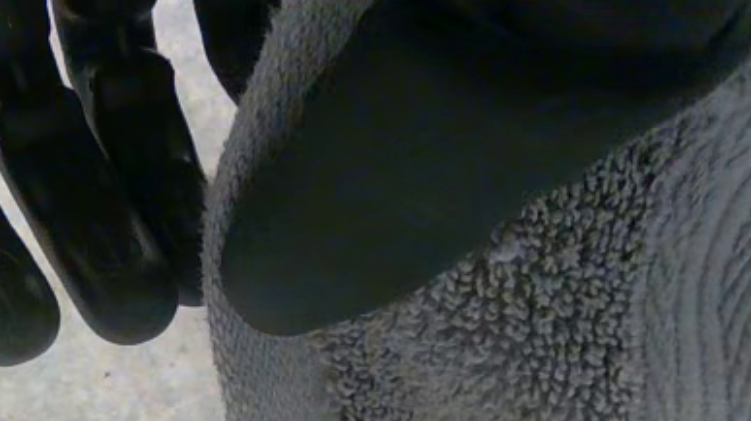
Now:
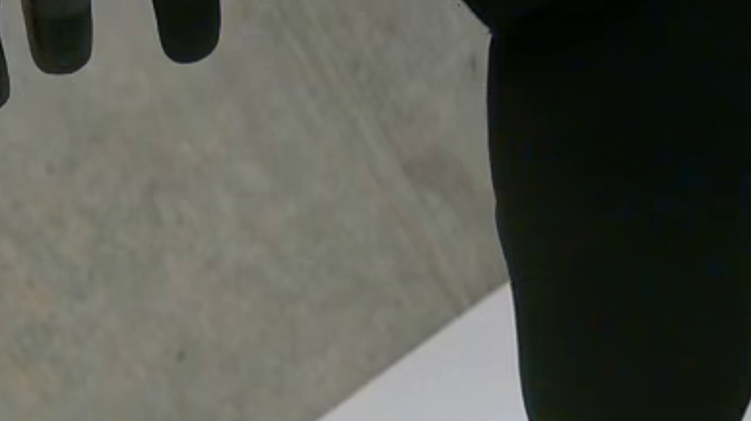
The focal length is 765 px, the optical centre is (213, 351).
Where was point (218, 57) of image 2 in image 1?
[205, 398]
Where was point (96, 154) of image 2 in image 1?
out of view
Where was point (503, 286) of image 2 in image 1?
out of view
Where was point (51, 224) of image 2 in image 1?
out of view
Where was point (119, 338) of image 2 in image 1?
out of view
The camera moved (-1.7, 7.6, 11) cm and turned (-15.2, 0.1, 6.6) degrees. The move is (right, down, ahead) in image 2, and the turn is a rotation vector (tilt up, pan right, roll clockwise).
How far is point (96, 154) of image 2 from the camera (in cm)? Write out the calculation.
Match in image 1: out of view, so can't triangulate
Depth by eye ≈ 52.8 cm
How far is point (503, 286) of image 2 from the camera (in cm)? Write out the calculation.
Match in image 1: out of view, so can't triangulate
Depth by eye ≈ 59.5 cm
